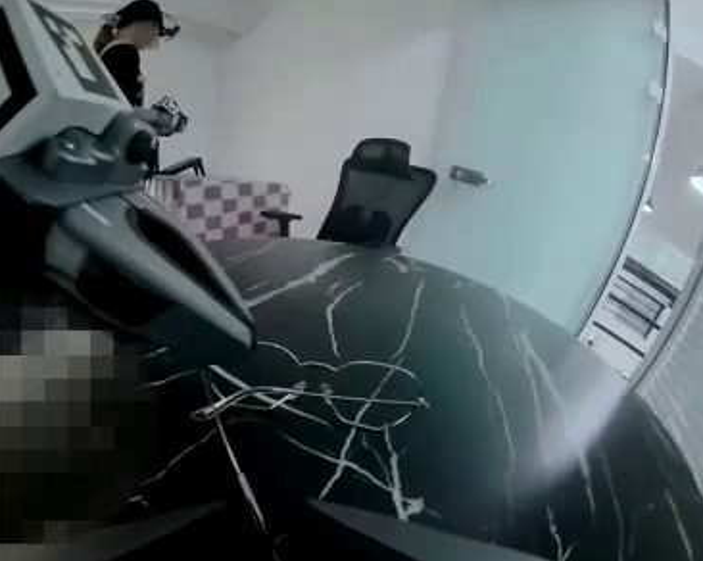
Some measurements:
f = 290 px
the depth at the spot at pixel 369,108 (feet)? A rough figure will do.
It's about 6 feet away.

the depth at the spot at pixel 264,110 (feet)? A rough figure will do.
It's about 8 feet away.

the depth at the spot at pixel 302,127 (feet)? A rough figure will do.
It's about 7 feet away.

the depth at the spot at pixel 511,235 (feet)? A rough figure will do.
It's about 5 feet away.

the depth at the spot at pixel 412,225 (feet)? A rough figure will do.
It's about 6 feet away.

